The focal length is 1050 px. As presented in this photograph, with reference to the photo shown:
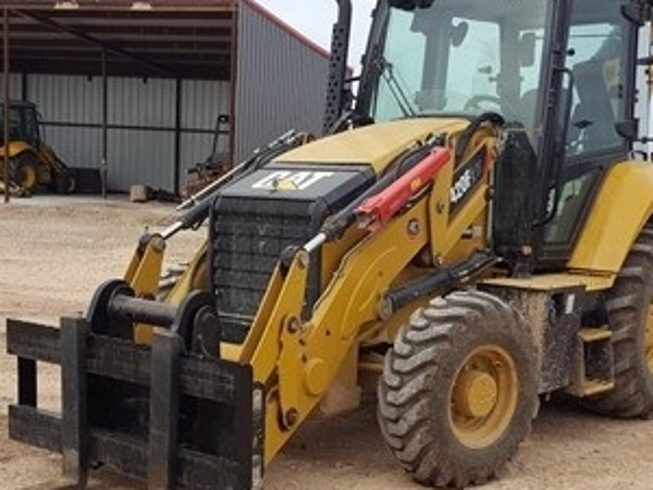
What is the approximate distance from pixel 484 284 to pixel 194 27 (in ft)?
61.9

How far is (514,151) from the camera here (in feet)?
20.4

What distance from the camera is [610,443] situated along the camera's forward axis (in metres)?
6.37

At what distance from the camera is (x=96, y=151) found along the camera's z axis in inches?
1248

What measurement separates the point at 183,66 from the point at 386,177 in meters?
24.4

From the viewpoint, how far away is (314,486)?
17.3 feet

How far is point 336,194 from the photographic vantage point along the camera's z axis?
17.3 feet

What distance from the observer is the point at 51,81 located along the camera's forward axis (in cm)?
3183

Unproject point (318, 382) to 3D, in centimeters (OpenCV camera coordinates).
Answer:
(-4, 65, 498)

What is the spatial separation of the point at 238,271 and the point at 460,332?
4.02ft

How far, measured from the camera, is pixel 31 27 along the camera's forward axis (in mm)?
25463

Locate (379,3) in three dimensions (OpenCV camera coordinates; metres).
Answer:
(0.35, -1.56, 6.85)

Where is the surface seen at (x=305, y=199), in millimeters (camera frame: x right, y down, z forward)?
(-103, -228, 5272)

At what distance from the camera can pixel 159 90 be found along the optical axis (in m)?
30.7

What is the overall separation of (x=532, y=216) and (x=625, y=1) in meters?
1.68

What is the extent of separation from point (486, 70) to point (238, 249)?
201cm

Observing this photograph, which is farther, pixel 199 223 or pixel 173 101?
pixel 173 101

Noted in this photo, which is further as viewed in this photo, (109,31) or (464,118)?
(109,31)

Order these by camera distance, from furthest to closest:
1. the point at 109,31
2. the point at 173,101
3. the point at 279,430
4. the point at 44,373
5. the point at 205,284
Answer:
the point at 173,101 → the point at 109,31 → the point at 44,373 → the point at 205,284 → the point at 279,430

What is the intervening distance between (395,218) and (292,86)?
20540mm

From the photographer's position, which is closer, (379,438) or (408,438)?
(408,438)

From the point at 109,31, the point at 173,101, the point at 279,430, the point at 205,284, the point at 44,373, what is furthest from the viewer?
the point at 173,101

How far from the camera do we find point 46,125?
32.0 m
